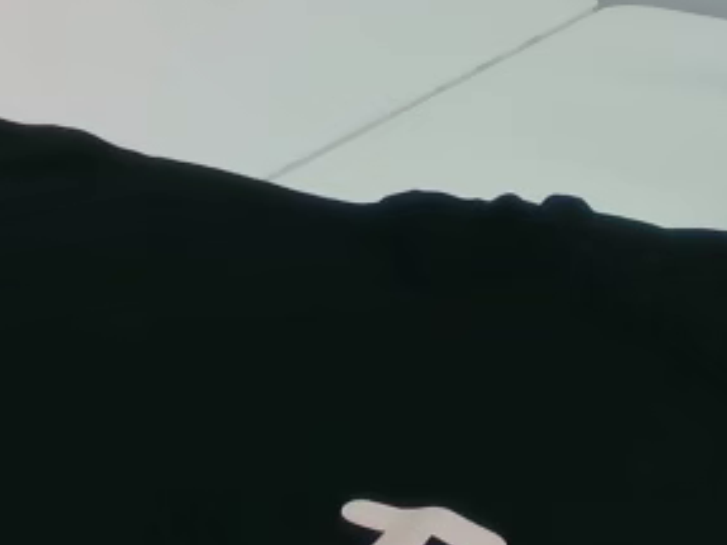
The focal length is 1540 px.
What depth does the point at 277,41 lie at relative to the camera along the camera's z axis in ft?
2.528

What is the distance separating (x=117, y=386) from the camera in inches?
17.84

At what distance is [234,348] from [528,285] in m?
0.107

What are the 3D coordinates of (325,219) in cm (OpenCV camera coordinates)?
(-1.4, -2.0, 56.9)

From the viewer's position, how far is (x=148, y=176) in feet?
1.959

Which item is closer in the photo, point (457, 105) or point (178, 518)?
point (178, 518)

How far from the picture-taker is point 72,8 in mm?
800

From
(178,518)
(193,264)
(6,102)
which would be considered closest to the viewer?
(178,518)

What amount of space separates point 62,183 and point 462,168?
16.0cm

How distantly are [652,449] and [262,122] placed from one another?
11.34 inches

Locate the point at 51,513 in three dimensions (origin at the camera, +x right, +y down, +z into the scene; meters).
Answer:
(-0.078, 0.061, 0.394)

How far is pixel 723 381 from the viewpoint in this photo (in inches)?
18.29

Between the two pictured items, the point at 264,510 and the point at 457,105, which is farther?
the point at 457,105

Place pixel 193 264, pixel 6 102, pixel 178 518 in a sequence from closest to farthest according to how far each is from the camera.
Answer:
1. pixel 178 518
2. pixel 193 264
3. pixel 6 102

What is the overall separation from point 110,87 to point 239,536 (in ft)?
1.148

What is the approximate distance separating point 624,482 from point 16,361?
183 mm

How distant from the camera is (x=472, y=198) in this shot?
0.605 meters

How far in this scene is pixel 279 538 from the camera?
38.6 centimetres

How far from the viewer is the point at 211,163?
0.621 m

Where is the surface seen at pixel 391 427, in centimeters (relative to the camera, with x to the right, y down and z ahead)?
(0.8, 4.4, 43.7)

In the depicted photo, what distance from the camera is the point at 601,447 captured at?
0.431 m

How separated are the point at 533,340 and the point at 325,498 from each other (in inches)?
4.37

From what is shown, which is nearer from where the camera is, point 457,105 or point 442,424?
point 442,424
